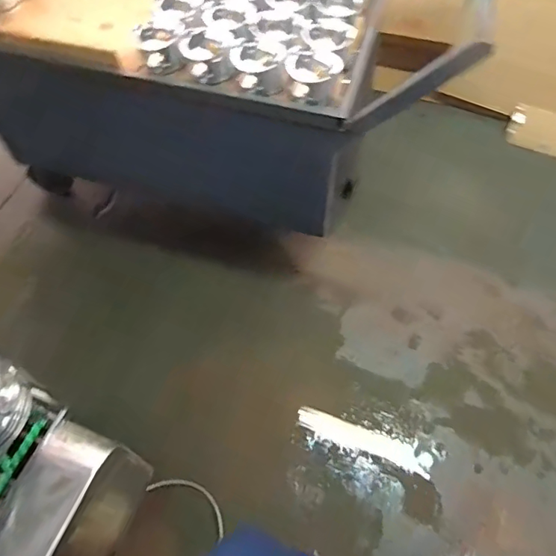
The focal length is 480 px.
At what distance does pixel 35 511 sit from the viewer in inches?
24.40

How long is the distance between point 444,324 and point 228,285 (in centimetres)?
69.1

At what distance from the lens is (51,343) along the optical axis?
5.246 feet

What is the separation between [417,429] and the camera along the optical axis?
135.2 cm

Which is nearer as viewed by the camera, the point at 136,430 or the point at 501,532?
the point at 501,532

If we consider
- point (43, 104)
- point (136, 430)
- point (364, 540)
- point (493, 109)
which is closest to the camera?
point (364, 540)

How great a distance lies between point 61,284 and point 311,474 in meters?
0.995

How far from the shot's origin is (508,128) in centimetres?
181.4

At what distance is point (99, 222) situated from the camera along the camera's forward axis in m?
1.654

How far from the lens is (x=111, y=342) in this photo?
1.603 metres

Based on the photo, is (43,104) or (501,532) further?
(43,104)

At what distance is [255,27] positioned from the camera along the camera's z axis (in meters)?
1.024

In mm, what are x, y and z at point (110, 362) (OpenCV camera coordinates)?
(-531, 255, 1597)

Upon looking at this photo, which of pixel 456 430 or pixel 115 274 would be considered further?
pixel 115 274

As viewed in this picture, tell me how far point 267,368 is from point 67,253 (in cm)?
77.8

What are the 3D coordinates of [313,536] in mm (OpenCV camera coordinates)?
(88, 618, 1272)

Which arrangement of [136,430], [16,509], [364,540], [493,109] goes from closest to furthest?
[16,509] < [364,540] < [136,430] < [493,109]

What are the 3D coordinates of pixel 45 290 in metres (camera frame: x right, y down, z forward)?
(-0.768, 0.030, 1.633)

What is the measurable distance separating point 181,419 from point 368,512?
603 mm

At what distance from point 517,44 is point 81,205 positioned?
162.4cm

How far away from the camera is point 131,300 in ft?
5.359

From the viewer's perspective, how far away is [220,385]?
5.118ft

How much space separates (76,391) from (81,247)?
46.3 cm
